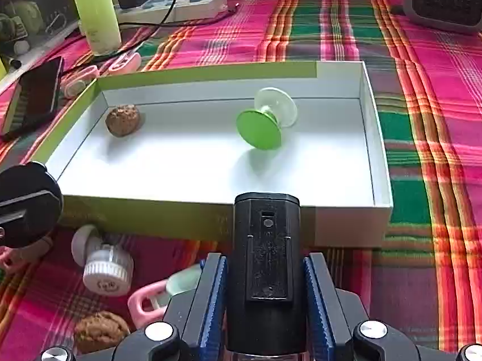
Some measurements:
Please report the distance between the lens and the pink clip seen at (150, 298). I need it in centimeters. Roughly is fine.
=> 16 cm
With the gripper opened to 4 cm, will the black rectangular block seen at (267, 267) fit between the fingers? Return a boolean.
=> true
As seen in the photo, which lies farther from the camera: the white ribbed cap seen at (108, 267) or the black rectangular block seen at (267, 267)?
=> the white ribbed cap
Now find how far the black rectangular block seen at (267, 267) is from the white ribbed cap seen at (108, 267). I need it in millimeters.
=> 98 mm
